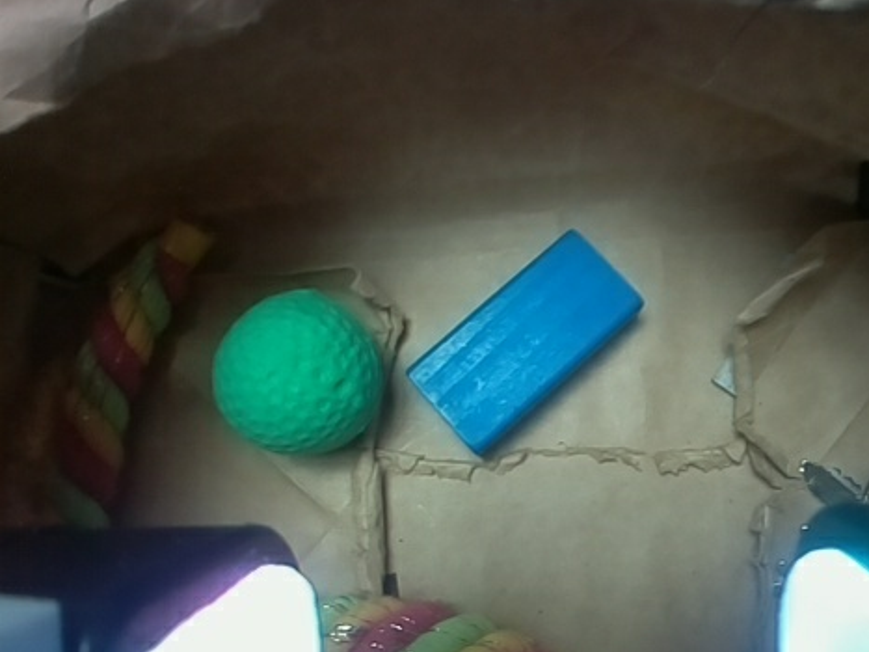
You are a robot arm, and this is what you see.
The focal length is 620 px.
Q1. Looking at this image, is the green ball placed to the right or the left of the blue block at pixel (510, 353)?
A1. left

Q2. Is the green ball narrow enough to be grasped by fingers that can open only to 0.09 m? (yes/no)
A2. yes

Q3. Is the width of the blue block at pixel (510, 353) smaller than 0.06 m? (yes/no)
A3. yes

